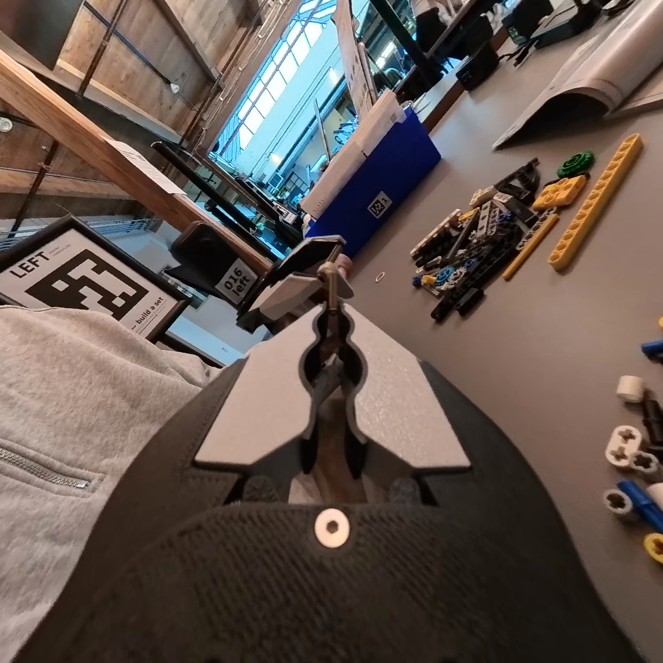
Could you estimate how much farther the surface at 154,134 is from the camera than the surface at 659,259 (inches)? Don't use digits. one hundred seventy-three inches
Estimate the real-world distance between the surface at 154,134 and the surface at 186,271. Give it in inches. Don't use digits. one hundred ninety-four inches
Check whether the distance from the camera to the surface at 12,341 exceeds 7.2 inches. yep
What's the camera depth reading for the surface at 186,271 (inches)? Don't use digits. forty-six inches
